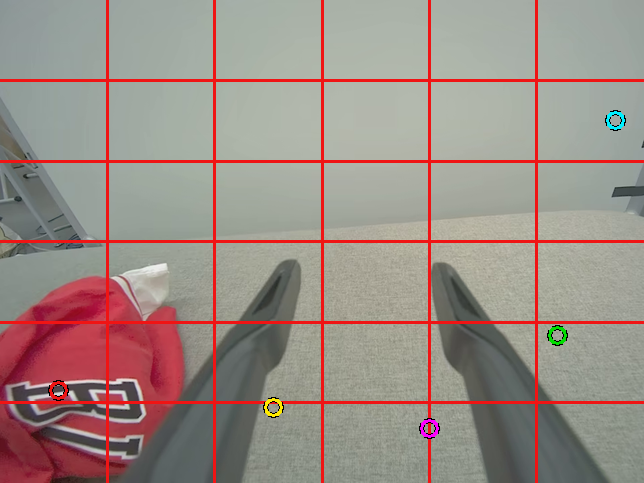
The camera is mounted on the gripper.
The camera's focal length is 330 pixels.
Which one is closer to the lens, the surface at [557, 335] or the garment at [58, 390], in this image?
I'd say the garment at [58, 390].

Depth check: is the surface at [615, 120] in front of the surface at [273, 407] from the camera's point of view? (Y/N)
N

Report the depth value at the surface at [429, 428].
About 20.2 cm from the camera.

